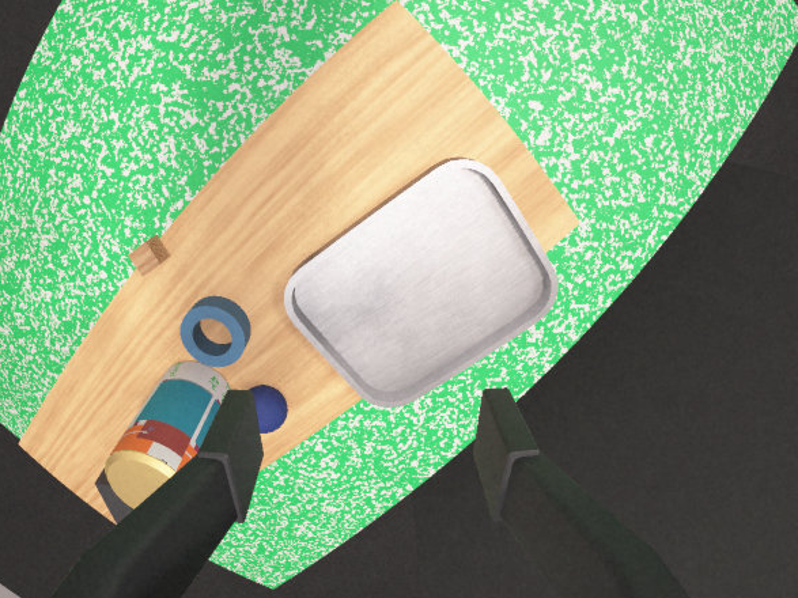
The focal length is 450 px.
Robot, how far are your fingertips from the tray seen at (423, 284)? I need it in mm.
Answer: 206 mm.
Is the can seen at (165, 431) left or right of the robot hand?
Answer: Left!
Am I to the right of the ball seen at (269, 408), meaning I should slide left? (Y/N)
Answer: Y
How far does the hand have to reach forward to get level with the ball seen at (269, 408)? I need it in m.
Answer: 0.174 m.
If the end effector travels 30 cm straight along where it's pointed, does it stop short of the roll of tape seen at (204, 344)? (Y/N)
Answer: N
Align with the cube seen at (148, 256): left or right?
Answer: Hmm, left.
